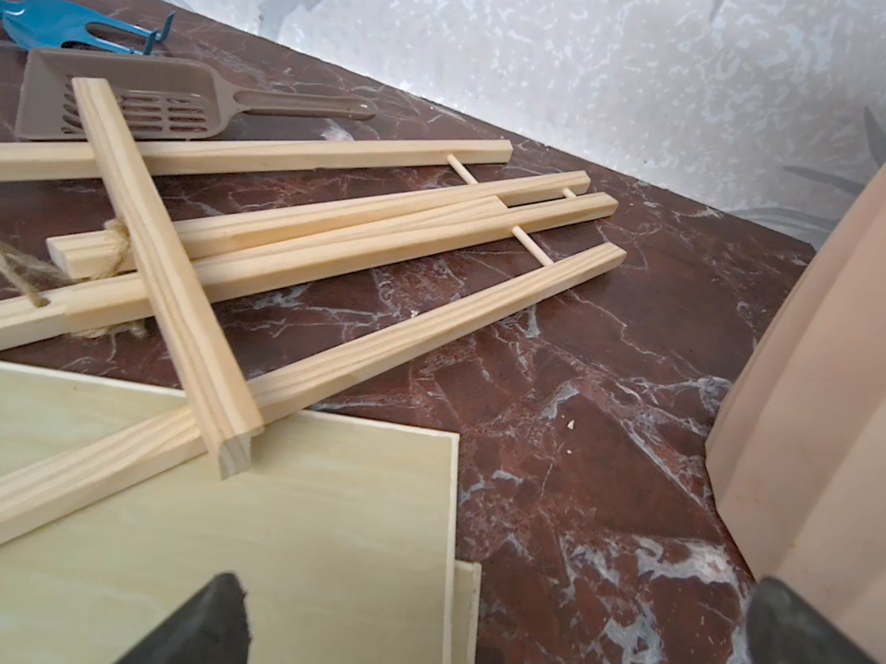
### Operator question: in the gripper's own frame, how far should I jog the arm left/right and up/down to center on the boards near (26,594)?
Move the gripper 13.9 cm left and 4.9 cm down.

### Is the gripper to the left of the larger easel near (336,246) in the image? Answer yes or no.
No

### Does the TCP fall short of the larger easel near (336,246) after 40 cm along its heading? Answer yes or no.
No

